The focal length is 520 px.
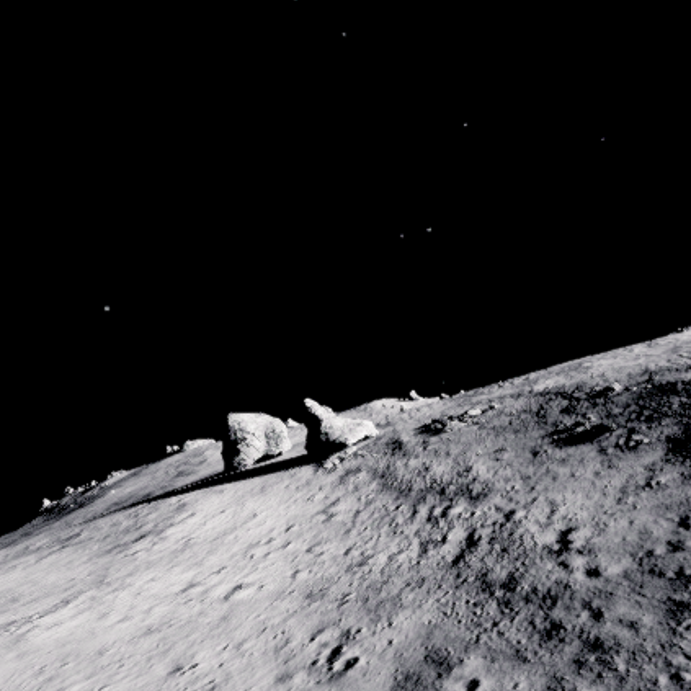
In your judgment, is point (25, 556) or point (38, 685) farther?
point (25, 556)

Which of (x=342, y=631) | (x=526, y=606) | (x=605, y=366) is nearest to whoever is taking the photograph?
(x=526, y=606)

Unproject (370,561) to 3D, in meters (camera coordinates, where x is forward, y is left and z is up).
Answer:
(24.05, -1.21, -10.48)

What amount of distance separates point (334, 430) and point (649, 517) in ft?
107

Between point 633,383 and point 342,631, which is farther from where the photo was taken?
point 633,383

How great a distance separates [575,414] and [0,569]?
1640 inches

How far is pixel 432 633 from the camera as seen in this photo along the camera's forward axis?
48.5ft

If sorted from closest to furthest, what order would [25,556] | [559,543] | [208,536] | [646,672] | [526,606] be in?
[646,672], [526,606], [559,543], [208,536], [25,556]

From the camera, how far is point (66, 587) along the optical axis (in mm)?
28652

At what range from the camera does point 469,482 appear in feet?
103

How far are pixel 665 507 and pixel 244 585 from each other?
18.6m

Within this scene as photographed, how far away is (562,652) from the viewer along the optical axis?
442 inches

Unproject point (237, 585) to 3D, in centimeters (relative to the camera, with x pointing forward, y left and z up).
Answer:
(2454, 517, -1181)

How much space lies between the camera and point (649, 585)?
1327cm

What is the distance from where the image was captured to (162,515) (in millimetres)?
42548

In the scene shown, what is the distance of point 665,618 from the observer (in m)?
11.3

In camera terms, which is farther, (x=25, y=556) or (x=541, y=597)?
(x=25, y=556)

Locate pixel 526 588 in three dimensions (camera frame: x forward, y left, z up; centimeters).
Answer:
(1598, -588, -797)

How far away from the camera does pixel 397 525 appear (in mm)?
28236

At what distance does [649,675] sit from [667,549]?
24.0 feet

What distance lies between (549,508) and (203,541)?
21628 mm

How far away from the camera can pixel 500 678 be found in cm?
1092

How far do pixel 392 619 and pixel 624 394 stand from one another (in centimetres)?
2793
